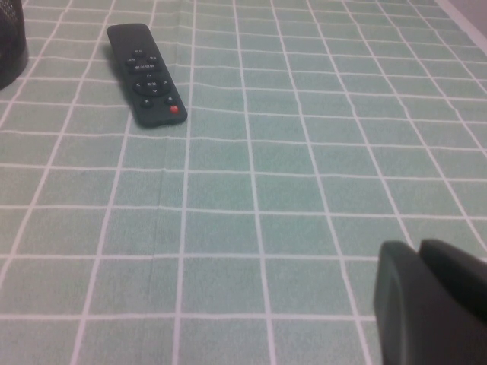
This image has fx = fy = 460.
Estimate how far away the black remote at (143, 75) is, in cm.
42.9
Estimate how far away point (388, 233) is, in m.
0.319
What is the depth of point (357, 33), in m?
0.562
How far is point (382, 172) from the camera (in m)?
0.368
